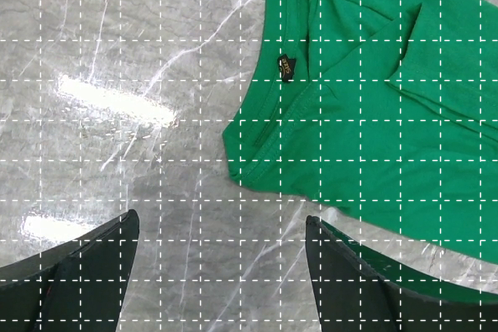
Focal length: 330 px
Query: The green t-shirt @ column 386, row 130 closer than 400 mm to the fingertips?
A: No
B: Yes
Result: B
